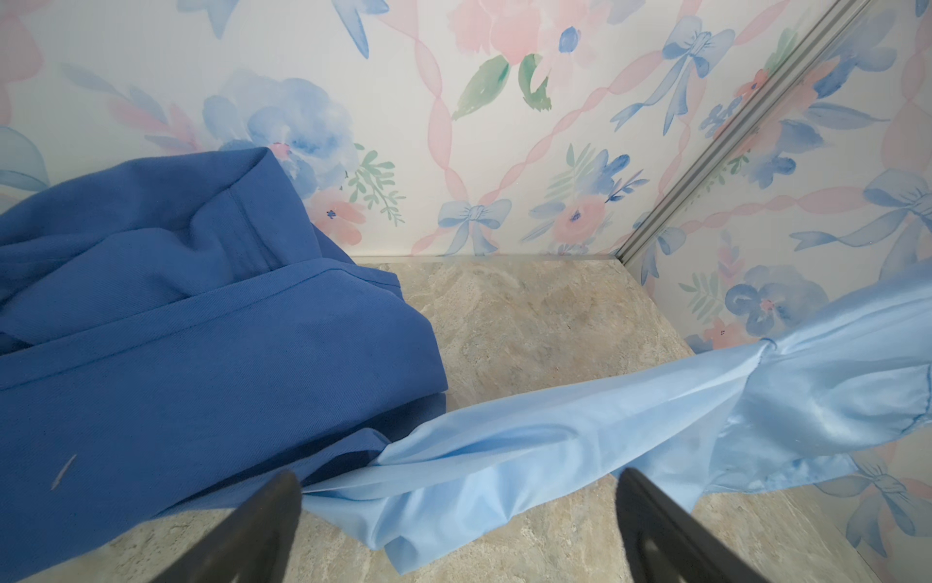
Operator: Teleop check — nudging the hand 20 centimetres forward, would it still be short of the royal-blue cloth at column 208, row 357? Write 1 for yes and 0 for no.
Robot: 0
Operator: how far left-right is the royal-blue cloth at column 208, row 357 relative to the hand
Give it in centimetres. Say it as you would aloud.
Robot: left: nineteen centimetres
